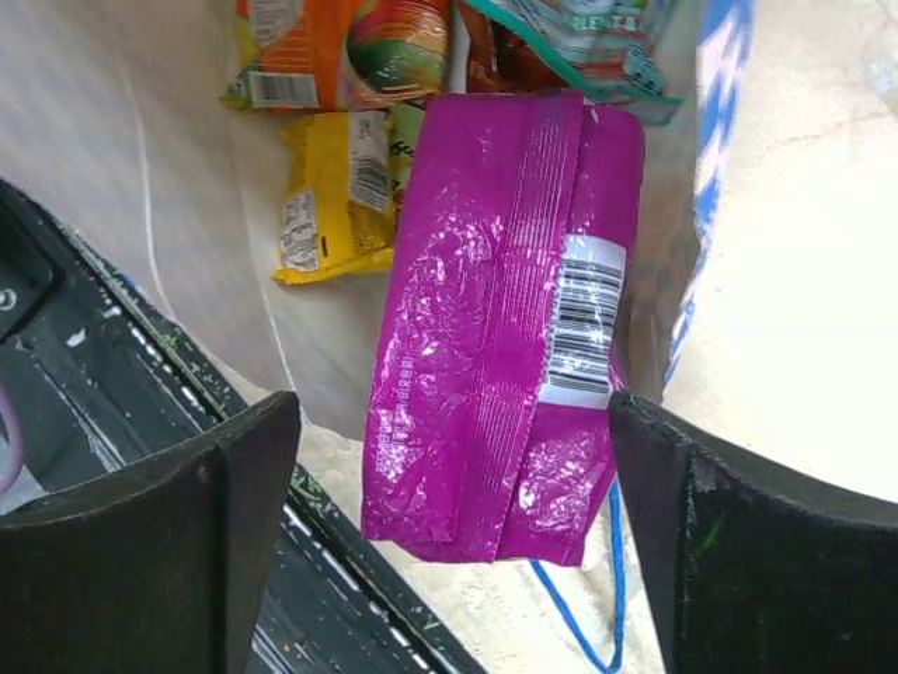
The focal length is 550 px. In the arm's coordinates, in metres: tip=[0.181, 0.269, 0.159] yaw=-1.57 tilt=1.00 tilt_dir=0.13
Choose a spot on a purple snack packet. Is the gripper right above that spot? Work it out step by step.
Purple snack packet: pixel (490, 351)
Where the gripper would land: (459, 402)
Gap right in the image: about 0.009 m
Gap up in the image: about 0.014 m
Image right, in the arm's axes = (cos(yaw), sin(yaw)) = (cos(-1.57), sin(-1.57)) = (0.001, -1.000)
Image up, in the arm's axes = (-sin(yaw), cos(yaw)) = (1.000, 0.001)
Move = gap right * image right + gap up * image up = 0.009 * (0.001, -1.000) + 0.014 * (1.000, 0.001) = (0.014, -0.009) m
Target = tip + move = (0.181, 0.269) + (0.014, -0.009) = (0.195, 0.260) m
Length of the move = sqrt(0.014^2 + (-0.009)^2) = 0.017 m
Lined up (within 0.02 m)? 0.017 < 0.02, so yes
